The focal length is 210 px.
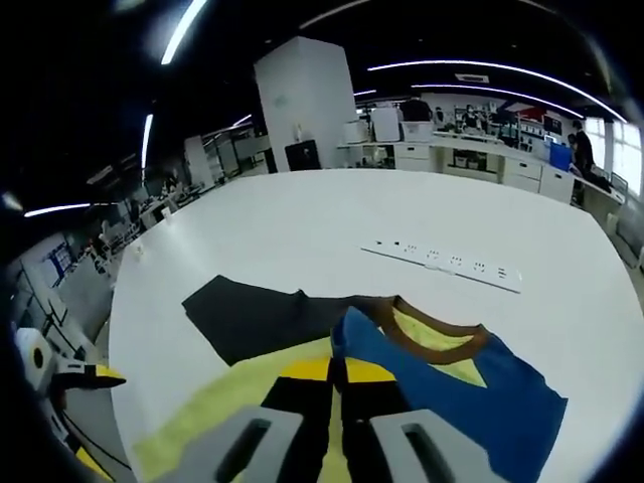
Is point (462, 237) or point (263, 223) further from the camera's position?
point (263, 223)

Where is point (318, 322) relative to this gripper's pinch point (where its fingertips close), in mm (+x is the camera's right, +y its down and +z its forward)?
(-29, 25, 136)

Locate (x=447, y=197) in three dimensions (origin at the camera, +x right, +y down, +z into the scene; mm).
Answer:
(334, -180, 534)

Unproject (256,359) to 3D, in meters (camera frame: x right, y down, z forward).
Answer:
(-0.093, 0.122, 0.227)

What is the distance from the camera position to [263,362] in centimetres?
22.3

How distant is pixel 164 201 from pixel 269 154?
297.7 centimetres

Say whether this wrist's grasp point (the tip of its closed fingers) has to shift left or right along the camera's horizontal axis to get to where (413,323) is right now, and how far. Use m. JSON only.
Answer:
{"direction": "right", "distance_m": 0.083}

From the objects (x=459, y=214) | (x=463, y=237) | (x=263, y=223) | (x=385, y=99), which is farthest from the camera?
(x=385, y=99)

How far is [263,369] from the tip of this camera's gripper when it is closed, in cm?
14.5

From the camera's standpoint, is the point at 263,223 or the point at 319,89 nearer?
the point at 263,223

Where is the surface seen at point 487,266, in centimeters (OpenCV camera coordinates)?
(25.9, 1.1, 28.6)

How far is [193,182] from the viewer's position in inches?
178.81

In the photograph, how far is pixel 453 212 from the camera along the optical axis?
0.45 m

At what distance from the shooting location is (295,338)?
0.25 m

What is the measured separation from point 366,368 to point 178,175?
6.25m

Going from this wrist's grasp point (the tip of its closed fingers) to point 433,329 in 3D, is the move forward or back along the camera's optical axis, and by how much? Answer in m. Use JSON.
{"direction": "forward", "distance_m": 0.089}

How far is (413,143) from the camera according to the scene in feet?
5.64

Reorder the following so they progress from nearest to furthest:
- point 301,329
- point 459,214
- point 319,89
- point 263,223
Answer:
point 301,329 < point 459,214 < point 263,223 < point 319,89

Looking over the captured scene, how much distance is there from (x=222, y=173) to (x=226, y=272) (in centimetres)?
599.3

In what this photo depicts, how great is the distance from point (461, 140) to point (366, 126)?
1.23 m

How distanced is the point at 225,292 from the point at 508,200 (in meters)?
0.79

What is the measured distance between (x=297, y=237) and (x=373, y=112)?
6.674ft

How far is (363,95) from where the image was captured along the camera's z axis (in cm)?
465.2

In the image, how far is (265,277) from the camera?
14.69 inches

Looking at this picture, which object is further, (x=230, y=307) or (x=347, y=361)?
(x=230, y=307)

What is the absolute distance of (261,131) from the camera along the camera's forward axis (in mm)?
2693

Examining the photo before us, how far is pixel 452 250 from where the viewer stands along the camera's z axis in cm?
33.9
